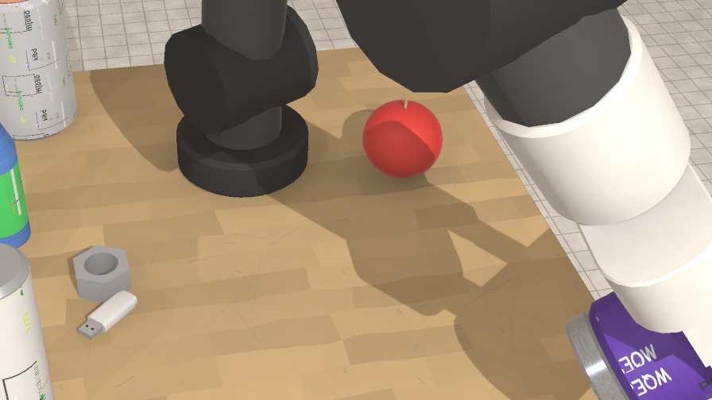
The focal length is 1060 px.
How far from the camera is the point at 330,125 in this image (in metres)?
0.98

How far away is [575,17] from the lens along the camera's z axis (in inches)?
16.08

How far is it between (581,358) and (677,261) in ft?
0.49

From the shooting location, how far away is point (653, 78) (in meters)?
0.46

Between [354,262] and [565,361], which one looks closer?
[565,361]

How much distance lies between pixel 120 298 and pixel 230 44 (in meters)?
0.21

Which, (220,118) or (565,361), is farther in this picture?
(220,118)

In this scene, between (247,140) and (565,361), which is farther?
(247,140)

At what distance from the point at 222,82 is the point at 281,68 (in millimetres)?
56

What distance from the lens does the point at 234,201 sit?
88.6 centimetres

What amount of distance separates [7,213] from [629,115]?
1.711 ft

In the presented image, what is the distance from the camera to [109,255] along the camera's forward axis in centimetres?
79.7

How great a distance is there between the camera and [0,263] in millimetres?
614

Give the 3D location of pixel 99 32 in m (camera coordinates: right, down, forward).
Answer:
(-0.622, -0.408, 2.578)

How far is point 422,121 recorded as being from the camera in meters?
0.89

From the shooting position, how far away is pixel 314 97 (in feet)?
3.34

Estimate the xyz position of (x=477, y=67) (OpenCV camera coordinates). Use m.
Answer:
(0.043, -0.047, 0.380)

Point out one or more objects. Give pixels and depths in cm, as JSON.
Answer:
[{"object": "nut", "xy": [100, 264], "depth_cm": 80.3}, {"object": "plug", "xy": [108, 314], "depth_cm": 76.1}]
